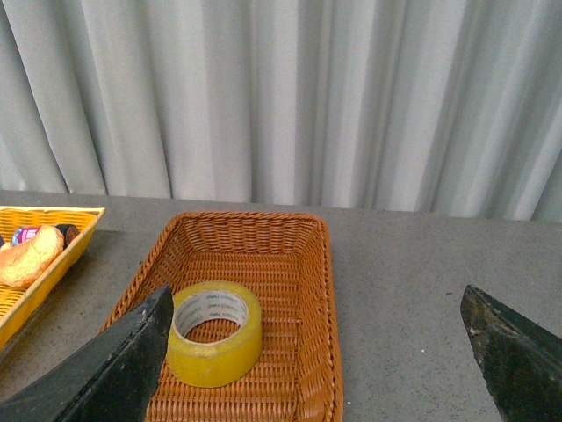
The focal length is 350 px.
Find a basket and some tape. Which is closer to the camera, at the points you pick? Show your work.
Basket: at (245, 218), depth ≈ 55.5 cm
Tape: at (210, 363), depth ≈ 33.8 cm
Compare the depths: 33.8 < 55.5
Closer: tape
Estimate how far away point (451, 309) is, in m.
0.477
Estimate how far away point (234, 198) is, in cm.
73.9
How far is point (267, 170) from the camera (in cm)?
71.6
